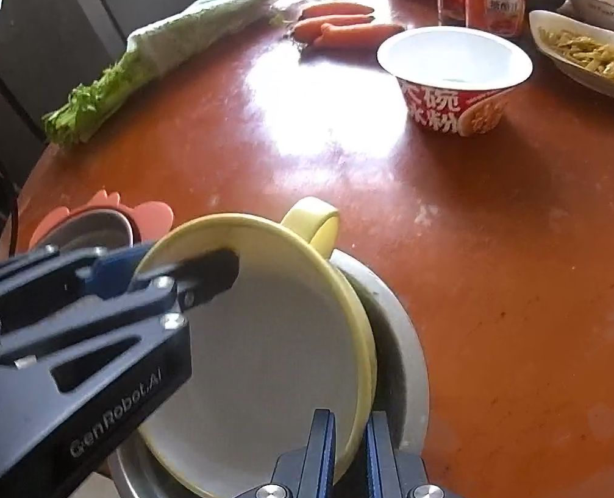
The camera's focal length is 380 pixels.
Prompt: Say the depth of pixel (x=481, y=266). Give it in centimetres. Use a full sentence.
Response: Seen from the camera, pixel (x=481, y=266) lies at a depth of 18.9 centimetres.

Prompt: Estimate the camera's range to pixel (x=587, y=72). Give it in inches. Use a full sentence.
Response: From the viewpoint of this photo, pixel (x=587, y=72) is 9.2 inches away.

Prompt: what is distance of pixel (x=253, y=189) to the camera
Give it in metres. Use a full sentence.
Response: Pixel (x=253, y=189) sits 0.266 metres from the camera.

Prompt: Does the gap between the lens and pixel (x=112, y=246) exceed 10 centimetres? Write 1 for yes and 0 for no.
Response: 1

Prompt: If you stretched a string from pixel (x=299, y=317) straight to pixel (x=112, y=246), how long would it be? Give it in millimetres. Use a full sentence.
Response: Going straight from pixel (x=299, y=317) to pixel (x=112, y=246) covers 173 millimetres.

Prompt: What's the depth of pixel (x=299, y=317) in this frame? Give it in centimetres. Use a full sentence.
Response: The z-distance from the camera to pixel (x=299, y=317) is 13.3 centimetres.

